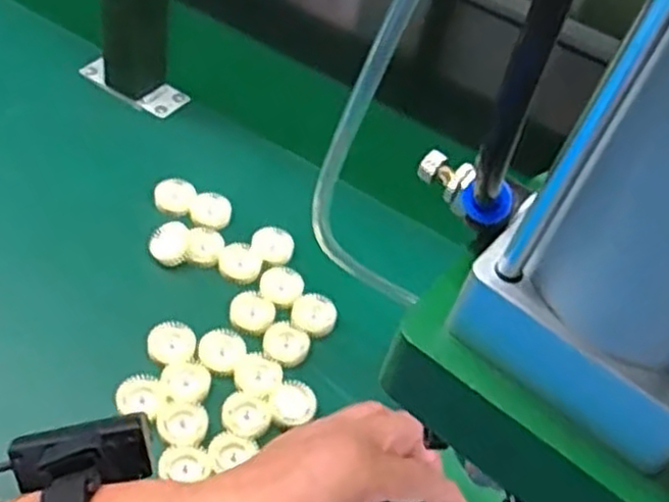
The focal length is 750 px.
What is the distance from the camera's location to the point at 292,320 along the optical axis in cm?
54.4

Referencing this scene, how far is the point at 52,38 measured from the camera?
726mm

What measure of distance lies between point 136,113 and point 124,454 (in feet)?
1.222

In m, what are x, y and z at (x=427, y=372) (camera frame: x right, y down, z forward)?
(0.028, 0.037, 0.230)

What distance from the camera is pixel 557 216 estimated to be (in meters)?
0.199

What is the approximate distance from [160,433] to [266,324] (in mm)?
111

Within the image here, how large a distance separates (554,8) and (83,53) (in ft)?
2.087

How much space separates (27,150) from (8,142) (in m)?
0.021

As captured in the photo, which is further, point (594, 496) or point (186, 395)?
point (186, 395)

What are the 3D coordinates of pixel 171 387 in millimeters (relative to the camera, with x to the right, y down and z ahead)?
(-107, 89, 488)

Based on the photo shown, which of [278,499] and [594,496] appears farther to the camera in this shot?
[278,499]

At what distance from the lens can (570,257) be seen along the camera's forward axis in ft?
0.660

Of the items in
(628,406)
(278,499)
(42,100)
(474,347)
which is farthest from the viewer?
(42,100)

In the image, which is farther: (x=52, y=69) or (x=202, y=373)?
(x=52, y=69)

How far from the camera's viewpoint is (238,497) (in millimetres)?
338

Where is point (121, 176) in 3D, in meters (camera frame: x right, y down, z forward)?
(-0.176, -0.062, 0.614)

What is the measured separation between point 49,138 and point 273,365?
0.299 meters

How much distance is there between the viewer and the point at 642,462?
0.699 ft

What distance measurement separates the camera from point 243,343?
513mm

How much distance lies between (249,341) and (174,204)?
140 millimetres

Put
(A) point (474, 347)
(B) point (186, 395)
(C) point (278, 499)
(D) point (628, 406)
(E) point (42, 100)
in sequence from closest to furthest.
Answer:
1. (D) point (628, 406)
2. (A) point (474, 347)
3. (C) point (278, 499)
4. (B) point (186, 395)
5. (E) point (42, 100)

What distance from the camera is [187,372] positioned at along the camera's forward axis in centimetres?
49.7

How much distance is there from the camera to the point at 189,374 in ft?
1.631
